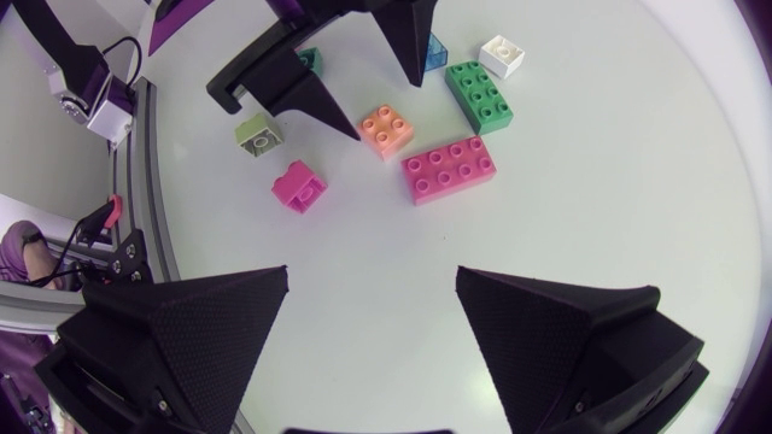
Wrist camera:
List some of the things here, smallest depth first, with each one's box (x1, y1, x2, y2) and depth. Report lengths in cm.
- pink toy brick: [271, 160, 327, 213]; 18.7 cm
- pink toy brick: [402, 136, 497, 205]; 18.7 cm
- green toy brick: [445, 61, 514, 135]; 19.4 cm
- pink toy brick: [357, 105, 414, 160]; 20.1 cm
- white toy brick: [479, 35, 525, 78]; 20.3 cm
- blue toy brick: [425, 34, 448, 71]; 21.2 cm
- light green toy brick: [235, 113, 283, 157]; 21.8 cm
- green toy brick: [298, 47, 323, 78]; 23.6 cm

